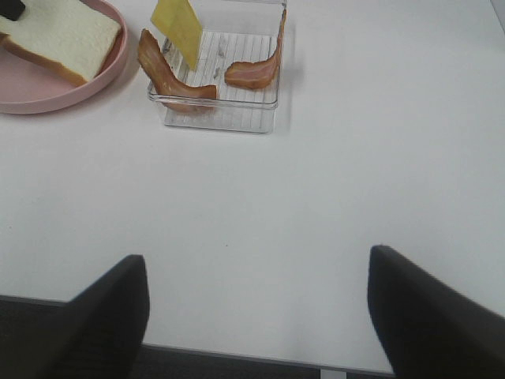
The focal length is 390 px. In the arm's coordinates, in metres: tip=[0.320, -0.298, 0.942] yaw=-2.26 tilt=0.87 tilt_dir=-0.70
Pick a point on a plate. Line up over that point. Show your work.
Plate: at (48, 93)
Spot straight below the gripper: (243, 348)
Gap right in the picture ≈ -0.221 m
Gap up in the picture ≈ 0.268 m
Picture right, in the arm's axes = (cos(yaw), sin(yaw)) = (cos(-2.26), sin(-2.26)) = (-0.636, -0.772)
Picture up, in the arm's axes = (-sin(yaw), cos(yaw)) = (0.772, -0.636)
Move = gap right × picture right + gap up × picture up = -0.221 × (-0.636, -0.772) + 0.268 × (0.772, -0.636) = (0.347, 0.000) m
Target = tip + move = (0.320, -0.298) + (0.347, 0.000) = (0.667, -0.298) m
Distance to move = √(0.347² + 0.000²) = 0.347 m
Already lined up (within 0.02 m)? 0.347 ≥ 0.02, so no
